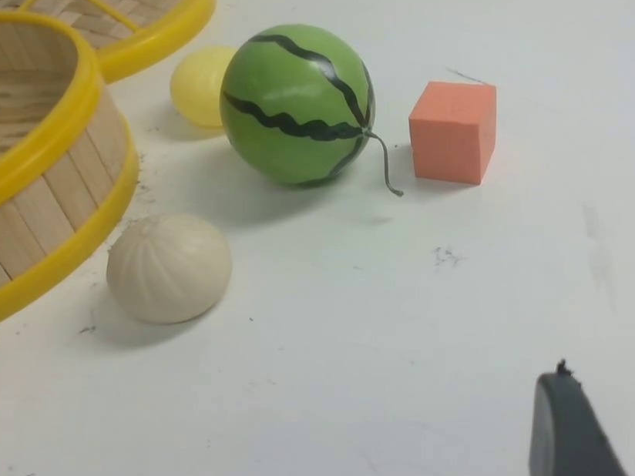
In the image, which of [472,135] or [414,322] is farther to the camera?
[472,135]

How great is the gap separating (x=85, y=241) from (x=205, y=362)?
103 millimetres

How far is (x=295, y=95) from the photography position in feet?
1.051

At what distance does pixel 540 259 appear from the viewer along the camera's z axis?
302 mm

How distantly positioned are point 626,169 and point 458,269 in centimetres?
10.2

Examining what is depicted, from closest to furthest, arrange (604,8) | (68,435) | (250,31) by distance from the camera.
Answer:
1. (68,435)
2. (604,8)
3. (250,31)

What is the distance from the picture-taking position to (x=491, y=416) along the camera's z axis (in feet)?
0.831

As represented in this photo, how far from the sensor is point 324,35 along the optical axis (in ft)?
1.103

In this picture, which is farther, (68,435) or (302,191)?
(302,191)

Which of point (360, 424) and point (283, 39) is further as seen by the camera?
point (283, 39)

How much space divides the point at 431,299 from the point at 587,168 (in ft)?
0.364

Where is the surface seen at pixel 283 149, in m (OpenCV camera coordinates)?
(-0.016, -0.042, 0.333)

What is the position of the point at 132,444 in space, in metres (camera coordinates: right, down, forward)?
(-0.071, 0.080, 0.276)

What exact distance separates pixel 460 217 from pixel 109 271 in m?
0.161

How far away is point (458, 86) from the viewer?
0.344 m

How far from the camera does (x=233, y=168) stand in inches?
15.51

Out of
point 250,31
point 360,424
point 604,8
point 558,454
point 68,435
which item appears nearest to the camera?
point 558,454

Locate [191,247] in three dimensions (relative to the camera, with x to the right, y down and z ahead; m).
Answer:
(-0.054, 0.004, 0.302)

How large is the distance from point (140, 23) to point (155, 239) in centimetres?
26.1

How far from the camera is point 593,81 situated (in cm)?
38.9

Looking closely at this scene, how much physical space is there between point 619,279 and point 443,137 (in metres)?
0.105

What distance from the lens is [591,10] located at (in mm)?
444

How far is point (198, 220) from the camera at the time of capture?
1.038 feet
